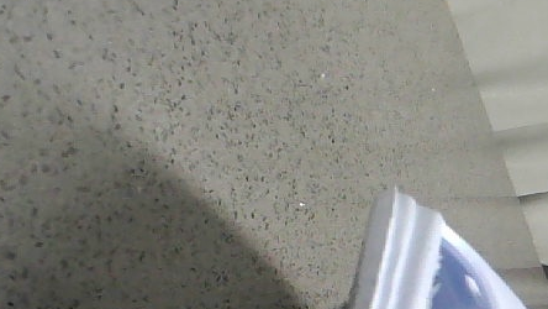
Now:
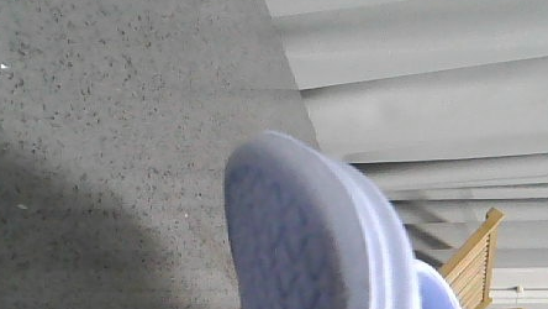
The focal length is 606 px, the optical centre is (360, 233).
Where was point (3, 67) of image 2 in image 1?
[301, 205]
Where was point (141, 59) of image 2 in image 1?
[393, 186]
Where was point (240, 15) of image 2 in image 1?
[468, 135]
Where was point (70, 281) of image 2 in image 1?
out of view
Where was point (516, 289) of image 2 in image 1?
out of view
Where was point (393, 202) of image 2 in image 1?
out of view
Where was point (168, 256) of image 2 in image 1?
out of view
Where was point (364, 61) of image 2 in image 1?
out of view
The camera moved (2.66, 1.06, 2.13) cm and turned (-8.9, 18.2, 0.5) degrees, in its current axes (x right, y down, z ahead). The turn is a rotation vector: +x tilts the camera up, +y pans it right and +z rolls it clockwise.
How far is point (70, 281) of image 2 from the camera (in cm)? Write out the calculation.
Same point in image 1: out of view, so can't triangulate
Depth ~ 31.5 cm
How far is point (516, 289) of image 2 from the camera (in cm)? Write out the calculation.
Same point in image 1: out of view, so can't triangulate
Depth ~ 143.4 cm
